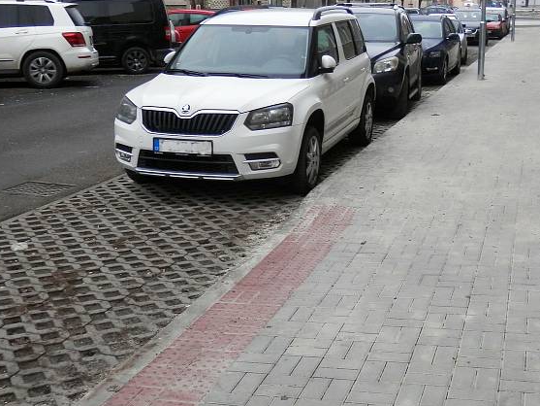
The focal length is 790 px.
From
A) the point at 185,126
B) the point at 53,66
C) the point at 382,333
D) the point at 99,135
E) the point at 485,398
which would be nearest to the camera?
the point at 485,398

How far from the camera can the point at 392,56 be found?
510 inches

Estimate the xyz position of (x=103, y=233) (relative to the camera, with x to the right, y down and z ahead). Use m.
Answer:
(-1.44, 0.26, 6.89)

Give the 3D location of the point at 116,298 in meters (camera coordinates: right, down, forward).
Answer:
(-1.04, 0.65, 5.43)

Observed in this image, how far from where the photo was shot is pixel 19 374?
14.3 ft

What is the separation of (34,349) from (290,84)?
436 cm

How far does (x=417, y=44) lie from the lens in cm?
1498

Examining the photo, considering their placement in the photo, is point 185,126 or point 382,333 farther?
point 185,126

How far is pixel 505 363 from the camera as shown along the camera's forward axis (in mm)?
4169

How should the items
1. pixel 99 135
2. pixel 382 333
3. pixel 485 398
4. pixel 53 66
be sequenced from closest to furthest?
1. pixel 485 398
2. pixel 382 333
3. pixel 99 135
4. pixel 53 66

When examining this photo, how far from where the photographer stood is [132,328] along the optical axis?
4955 mm

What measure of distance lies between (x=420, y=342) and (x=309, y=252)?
6.11 feet

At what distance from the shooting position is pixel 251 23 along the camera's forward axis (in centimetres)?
909

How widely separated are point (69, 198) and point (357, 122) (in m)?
4.00

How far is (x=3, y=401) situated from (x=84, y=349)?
2.23 feet

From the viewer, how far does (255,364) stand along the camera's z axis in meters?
4.29

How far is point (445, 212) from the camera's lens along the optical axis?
7140mm

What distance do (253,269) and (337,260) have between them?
0.65 m

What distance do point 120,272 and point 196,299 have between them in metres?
0.84

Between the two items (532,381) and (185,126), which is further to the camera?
(185,126)

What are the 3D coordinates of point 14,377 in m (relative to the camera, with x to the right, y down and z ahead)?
(-1.37, 0.93, 4.32)

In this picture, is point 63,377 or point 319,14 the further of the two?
point 319,14

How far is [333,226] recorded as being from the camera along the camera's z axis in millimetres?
6845
